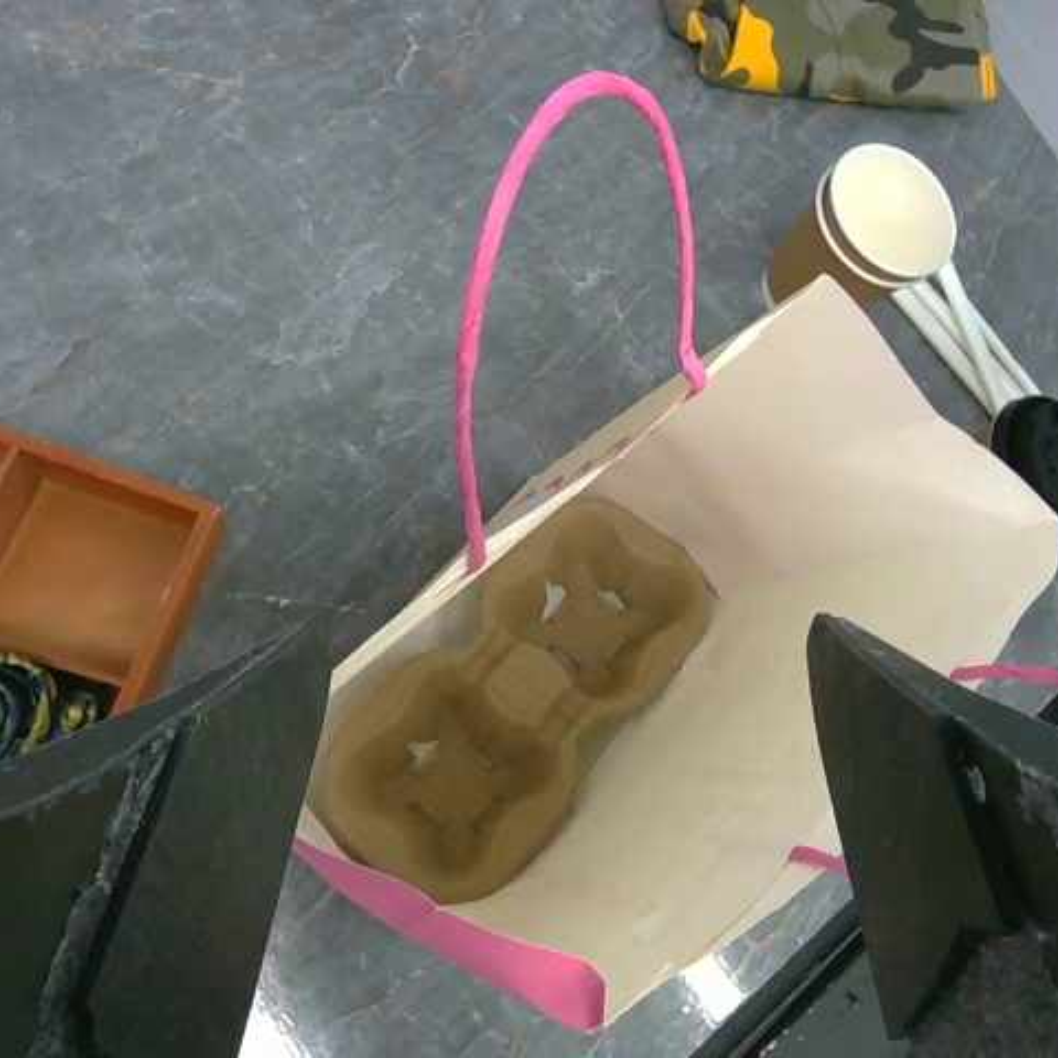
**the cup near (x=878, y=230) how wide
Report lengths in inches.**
3.0 in.

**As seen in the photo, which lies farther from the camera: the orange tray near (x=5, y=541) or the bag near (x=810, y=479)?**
The orange tray.

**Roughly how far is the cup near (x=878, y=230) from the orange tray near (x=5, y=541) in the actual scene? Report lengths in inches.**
19.3 in.

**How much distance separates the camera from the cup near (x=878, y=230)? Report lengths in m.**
0.503 m.

